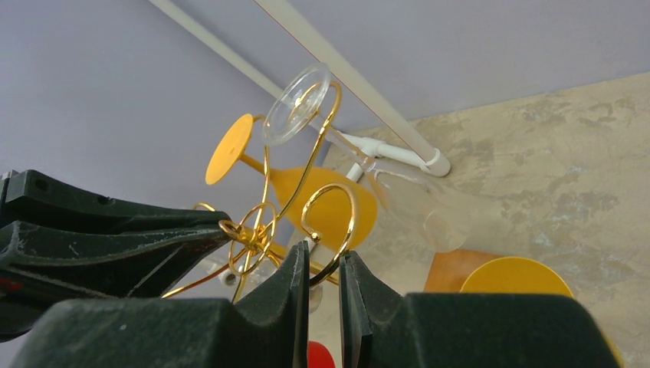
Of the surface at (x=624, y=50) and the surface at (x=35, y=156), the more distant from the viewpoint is the surface at (x=35, y=156).
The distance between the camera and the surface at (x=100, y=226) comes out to 0.202m.
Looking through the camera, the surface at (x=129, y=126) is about 0.619m away.
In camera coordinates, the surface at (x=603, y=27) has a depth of 0.393m.
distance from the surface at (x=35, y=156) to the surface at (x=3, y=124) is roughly 0.059m
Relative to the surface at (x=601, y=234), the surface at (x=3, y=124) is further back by 0.150m.
